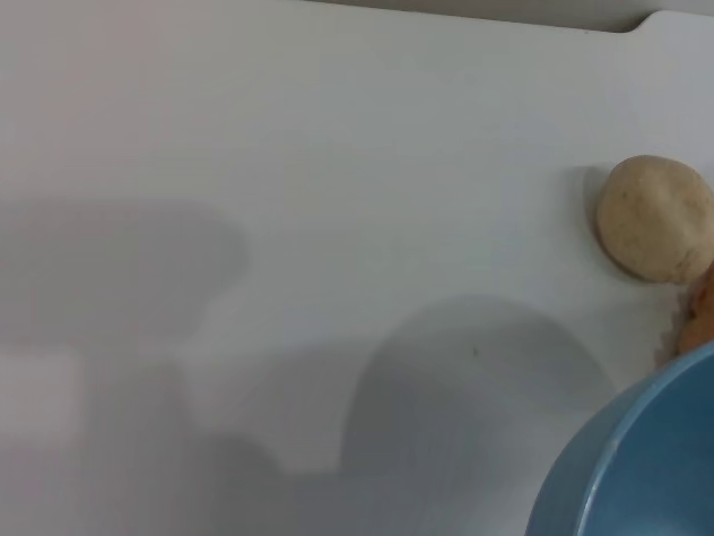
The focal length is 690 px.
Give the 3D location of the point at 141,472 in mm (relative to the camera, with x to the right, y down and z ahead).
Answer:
(-70, 67, 226)

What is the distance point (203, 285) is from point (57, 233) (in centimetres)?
5.4

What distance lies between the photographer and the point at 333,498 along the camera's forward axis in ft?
0.816

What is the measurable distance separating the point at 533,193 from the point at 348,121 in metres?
0.103

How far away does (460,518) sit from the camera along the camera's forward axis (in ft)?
0.874

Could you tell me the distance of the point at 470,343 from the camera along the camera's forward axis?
30.0 cm

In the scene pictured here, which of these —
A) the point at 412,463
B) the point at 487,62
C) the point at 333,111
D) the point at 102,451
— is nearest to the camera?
the point at 102,451

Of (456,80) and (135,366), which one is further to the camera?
(456,80)

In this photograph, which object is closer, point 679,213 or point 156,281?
point 156,281

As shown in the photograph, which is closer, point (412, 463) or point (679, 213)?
point (412, 463)

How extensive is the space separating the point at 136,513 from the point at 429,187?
18.9 centimetres

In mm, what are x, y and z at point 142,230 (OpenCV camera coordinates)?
(-80, -14, 258)

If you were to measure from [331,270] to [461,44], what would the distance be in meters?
0.164

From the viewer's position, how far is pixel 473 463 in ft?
0.912

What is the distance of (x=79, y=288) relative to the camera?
0.788 feet

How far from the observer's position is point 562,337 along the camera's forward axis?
0.323 meters

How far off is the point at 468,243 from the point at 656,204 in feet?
0.313

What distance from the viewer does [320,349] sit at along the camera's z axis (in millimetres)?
269

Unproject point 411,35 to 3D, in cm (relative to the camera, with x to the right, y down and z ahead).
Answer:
(2.8, -12.0, 36.0)

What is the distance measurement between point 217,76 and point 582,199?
0.196 m

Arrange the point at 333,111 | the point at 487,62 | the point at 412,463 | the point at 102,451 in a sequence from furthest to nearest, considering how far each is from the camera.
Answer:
the point at 487,62, the point at 333,111, the point at 412,463, the point at 102,451

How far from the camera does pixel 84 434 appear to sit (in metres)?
0.223

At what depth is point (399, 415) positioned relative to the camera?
0.272 meters
